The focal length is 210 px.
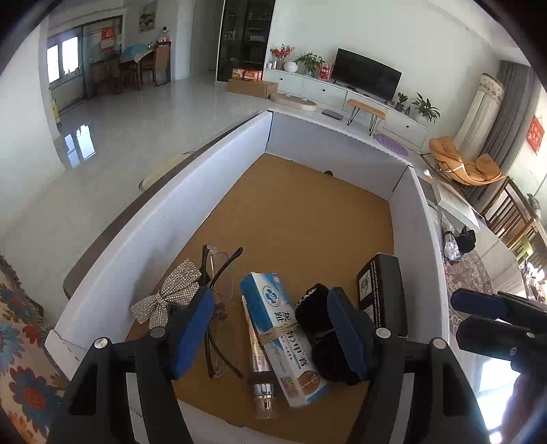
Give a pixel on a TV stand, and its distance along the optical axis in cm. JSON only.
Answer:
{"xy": [359, 92], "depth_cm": 213.2}

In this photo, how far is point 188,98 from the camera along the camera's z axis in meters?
2.256

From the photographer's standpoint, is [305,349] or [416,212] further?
[416,212]

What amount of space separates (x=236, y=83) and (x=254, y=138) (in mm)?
2815

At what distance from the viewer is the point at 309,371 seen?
0.525 feet

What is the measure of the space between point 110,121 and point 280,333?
9.712 feet

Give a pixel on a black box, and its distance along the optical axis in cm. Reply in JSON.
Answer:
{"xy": [383, 294], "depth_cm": 19.3}

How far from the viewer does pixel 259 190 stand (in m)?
0.347

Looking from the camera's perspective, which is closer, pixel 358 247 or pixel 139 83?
pixel 358 247

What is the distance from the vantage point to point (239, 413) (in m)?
0.152

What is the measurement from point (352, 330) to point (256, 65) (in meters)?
3.412

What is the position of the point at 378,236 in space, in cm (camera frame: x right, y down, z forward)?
(18.9, -0.1, 32.8)

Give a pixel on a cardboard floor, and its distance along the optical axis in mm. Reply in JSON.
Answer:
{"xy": [308, 219], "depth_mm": 324}

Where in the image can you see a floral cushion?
(21, 342)

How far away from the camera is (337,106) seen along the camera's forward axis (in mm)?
2309

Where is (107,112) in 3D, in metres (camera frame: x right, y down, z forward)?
(-2.372, -1.844, 1.992)

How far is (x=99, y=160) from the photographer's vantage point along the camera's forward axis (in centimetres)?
127.0

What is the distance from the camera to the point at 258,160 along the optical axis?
40.2cm

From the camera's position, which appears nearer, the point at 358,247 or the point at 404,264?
the point at 404,264

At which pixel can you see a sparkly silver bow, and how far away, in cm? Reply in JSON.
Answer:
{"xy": [171, 297], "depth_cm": 16.3}

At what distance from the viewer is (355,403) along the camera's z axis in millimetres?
166

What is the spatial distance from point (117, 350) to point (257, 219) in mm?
261
